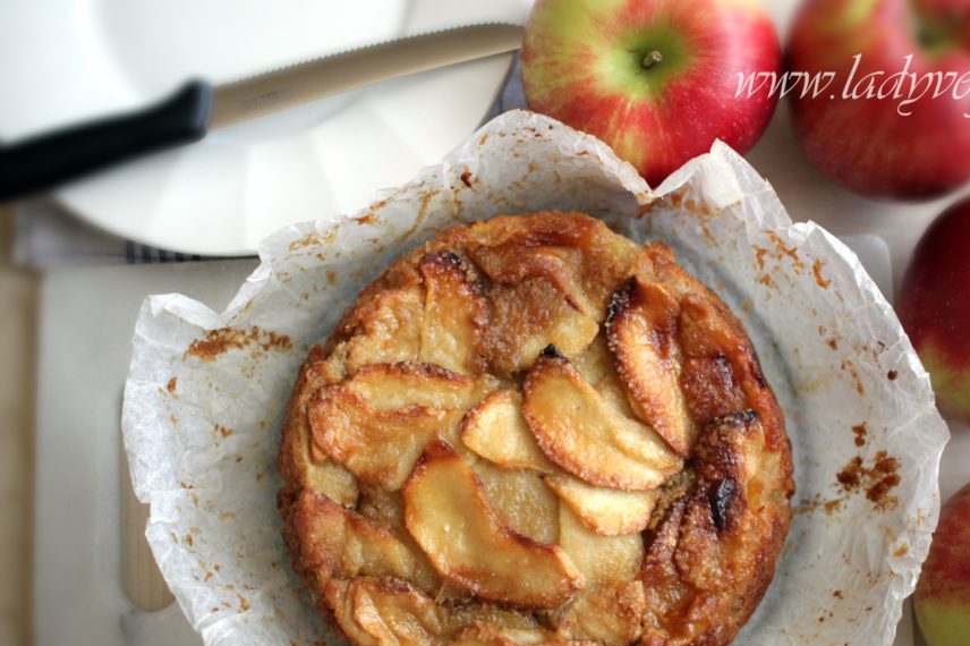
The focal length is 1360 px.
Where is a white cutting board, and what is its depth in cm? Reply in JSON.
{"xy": [88, 509], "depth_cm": 46.2}
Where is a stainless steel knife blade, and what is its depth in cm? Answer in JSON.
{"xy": [357, 69], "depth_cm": 46.2}
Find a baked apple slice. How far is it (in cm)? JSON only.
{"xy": [388, 418], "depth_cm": 40.8}
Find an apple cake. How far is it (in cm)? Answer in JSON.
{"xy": [536, 474], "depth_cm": 40.8}
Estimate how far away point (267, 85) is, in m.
0.46
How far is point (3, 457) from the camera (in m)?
0.47
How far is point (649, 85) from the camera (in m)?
0.44
